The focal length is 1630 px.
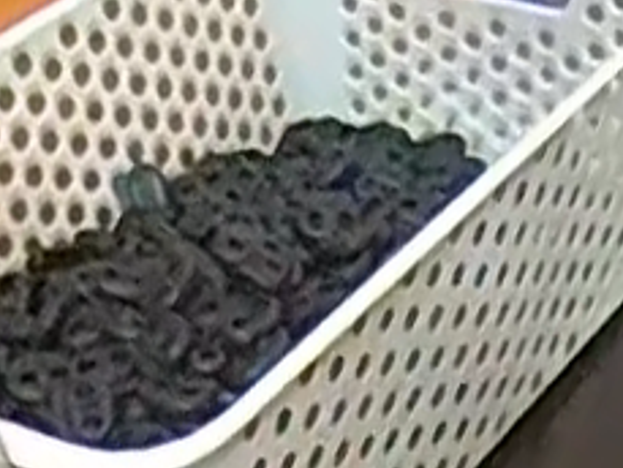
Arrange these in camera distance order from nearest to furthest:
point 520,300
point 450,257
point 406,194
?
point 450,257, point 520,300, point 406,194

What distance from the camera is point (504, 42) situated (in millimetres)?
623

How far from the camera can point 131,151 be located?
614 millimetres

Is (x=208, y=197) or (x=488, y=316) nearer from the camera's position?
(x=488, y=316)

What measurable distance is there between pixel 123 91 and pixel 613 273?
193 mm

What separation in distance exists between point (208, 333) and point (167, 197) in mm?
119

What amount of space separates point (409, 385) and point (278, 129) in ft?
0.796

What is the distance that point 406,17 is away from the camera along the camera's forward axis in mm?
647

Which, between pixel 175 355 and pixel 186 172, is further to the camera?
pixel 186 172

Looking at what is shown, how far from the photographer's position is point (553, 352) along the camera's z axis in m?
0.528

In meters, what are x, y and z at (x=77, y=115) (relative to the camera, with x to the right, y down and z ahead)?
(-0.083, -0.042, 0.592)

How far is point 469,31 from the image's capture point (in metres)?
0.632

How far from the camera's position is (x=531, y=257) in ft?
1.598

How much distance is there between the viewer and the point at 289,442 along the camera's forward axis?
403 mm

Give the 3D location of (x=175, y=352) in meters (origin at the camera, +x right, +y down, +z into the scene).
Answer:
(-0.040, 0.036, 0.491)

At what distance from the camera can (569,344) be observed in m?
0.538

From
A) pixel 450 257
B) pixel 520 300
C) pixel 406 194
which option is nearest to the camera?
pixel 450 257

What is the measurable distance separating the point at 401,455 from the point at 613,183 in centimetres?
12.9

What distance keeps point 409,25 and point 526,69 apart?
5.4 cm

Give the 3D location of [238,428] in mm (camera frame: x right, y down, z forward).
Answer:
(-17, 46, 387)

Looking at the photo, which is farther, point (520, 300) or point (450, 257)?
point (520, 300)

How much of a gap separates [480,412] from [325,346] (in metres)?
0.103

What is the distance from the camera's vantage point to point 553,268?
1.661 feet
